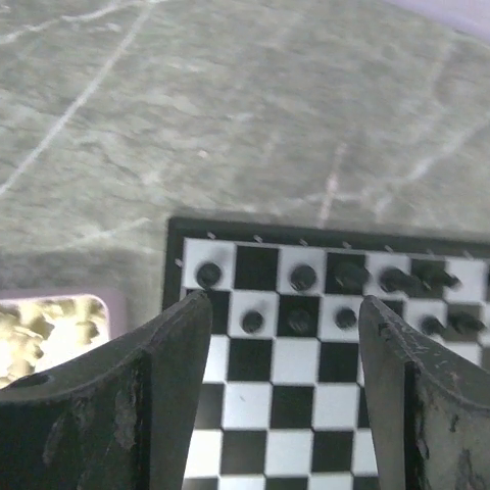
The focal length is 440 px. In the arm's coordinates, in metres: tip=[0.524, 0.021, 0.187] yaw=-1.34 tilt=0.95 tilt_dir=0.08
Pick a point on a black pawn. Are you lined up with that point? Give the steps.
Black pawn: at (208, 275)
Going straight down, the gripper lands at: (248, 283)
Offset right in the image ~ -0.027 m
Offset up in the image ~ 0.005 m
Image right, in the arm's axes = (cos(yaw), sin(yaw)) = (cos(-1.34), sin(-1.34)) = (0.229, -0.973)
Image up, in the arm's axes = (-sin(yaw), cos(yaw)) = (0.973, 0.229)
Move = offset right * image right + offset up * image up = -0.027 * (0.229, -0.973) + 0.005 * (0.973, 0.229) = (-0.001, 0.027) m
Goal = tip + move = (0.524, 0.021) + (-0.001, 0.027) = (0.523, 0.048) m
Distance to move = sqrt((-0.001)**2 + 0.027**2) = 0.027 m
Lined up (within 0.02 m)? 0.027 >= 0.02, so no
